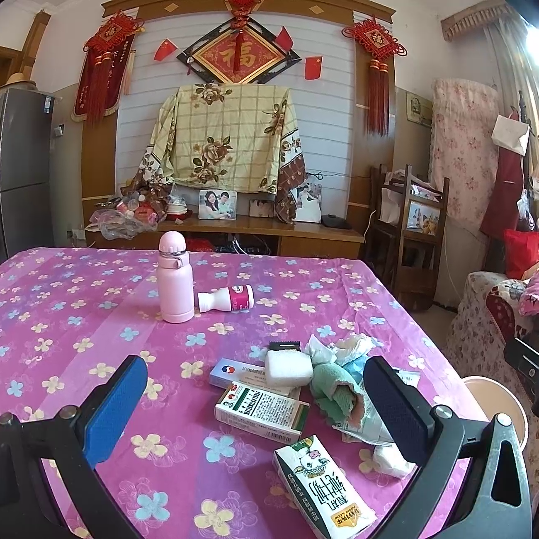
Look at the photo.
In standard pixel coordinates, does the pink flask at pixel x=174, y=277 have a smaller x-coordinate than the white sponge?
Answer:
yes
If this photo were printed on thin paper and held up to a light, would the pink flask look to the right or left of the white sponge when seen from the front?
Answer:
left
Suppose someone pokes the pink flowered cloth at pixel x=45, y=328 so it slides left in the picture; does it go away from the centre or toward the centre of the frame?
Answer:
away from the centre
